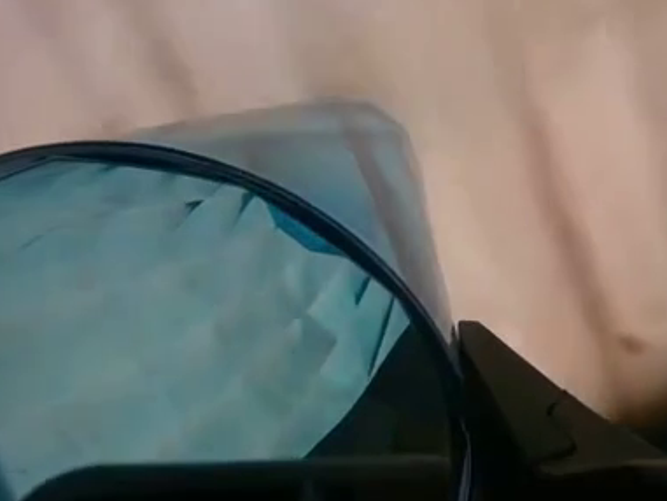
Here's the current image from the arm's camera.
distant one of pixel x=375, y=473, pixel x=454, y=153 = pixel x=454, y=153
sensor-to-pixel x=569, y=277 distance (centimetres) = 28.8
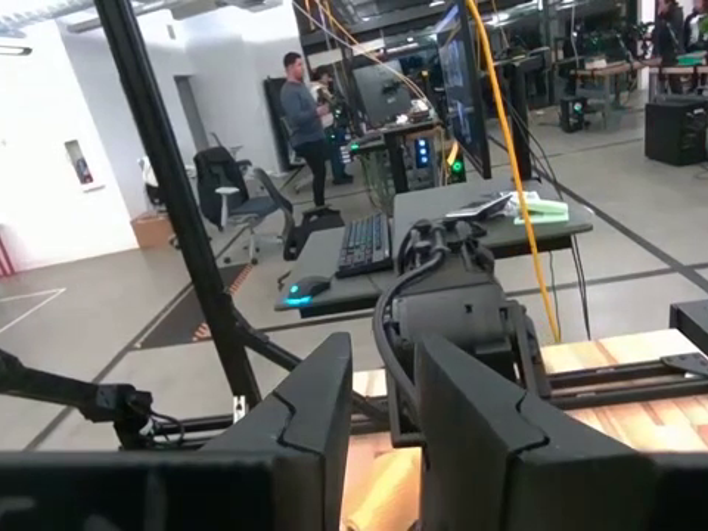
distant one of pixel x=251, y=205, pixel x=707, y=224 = pixel x=251, y=205
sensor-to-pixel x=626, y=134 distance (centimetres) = 577.3
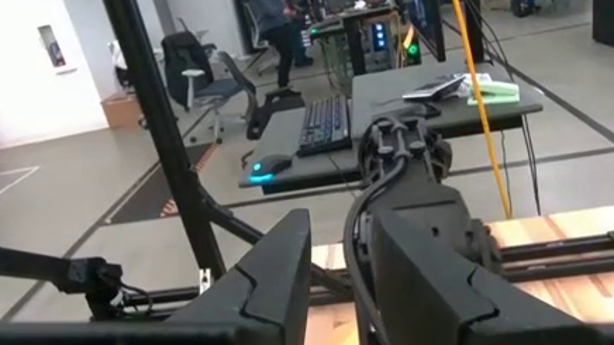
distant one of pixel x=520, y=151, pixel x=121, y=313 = pixel x=520, y=151
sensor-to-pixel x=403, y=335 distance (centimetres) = 9.0
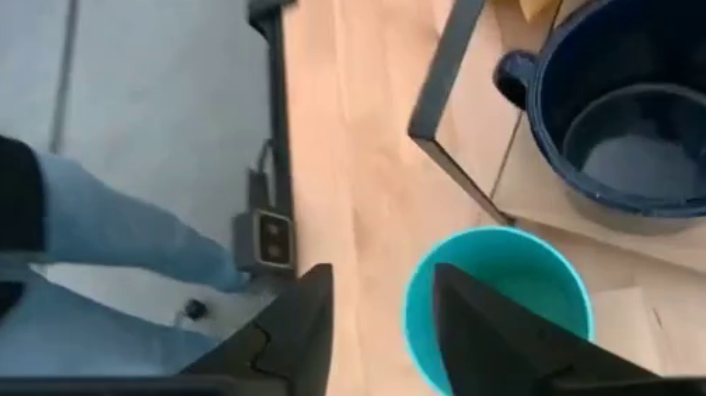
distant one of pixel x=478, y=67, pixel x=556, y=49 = pixel x=478, y=67
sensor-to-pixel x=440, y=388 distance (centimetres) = 19.6
